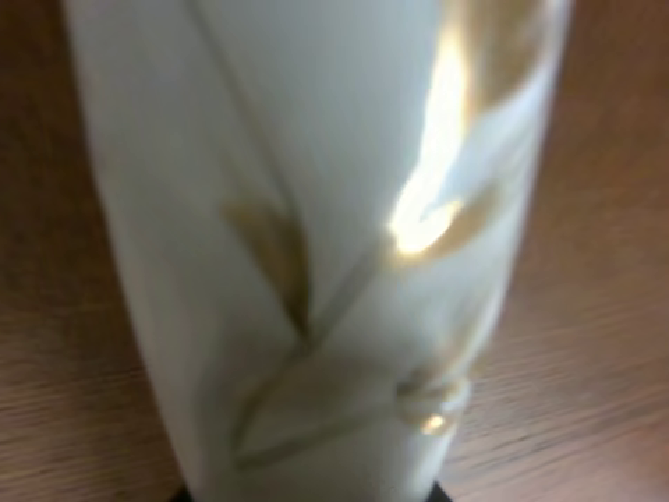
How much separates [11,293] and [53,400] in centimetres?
2.7

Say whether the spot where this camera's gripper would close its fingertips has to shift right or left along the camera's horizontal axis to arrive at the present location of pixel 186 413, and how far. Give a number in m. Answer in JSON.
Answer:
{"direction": "left", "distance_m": 0.029}

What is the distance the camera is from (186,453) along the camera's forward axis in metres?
0.113

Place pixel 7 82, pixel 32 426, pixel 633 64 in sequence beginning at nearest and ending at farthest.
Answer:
pixel 7 82 < pixel 32 426 < pixel 633 64

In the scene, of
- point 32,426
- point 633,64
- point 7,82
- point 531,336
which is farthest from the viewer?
point 531,336

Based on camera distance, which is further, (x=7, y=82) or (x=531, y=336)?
(x=531, y=336)

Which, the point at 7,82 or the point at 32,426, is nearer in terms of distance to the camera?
the point at 7,82

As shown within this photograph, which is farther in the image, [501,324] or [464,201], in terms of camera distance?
[501,324]

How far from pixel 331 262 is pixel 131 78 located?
0.055m

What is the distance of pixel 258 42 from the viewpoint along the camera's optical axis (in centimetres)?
8.0

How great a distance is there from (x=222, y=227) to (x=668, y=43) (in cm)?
13.1

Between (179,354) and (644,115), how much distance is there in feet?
0.472

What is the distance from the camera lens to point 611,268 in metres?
0.156

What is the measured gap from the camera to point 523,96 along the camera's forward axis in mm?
111

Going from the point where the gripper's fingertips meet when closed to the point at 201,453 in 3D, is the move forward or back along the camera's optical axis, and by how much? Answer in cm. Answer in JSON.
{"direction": "forward", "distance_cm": 1.9}

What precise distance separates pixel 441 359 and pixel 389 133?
7.0 centimetres

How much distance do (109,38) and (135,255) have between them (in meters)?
0.040

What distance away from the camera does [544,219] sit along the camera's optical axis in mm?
135

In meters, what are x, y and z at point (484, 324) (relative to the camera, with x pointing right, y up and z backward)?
(0.044, -0.022, -0.137)

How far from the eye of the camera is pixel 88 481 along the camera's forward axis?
10.5 cm

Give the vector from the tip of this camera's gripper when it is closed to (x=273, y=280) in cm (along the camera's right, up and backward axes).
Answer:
(-0.7, 2.8, -0.5)

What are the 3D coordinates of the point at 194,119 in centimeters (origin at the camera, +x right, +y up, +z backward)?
(-2.6, 2.4, -8.1)

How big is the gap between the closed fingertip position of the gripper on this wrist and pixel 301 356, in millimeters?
17

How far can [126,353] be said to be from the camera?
9.7 cm

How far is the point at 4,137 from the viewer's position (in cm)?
7.4

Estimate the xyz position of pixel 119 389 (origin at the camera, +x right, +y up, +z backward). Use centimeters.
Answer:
(-4.9, -3.2, -9.9)

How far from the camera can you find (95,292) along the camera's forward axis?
89 millimetres
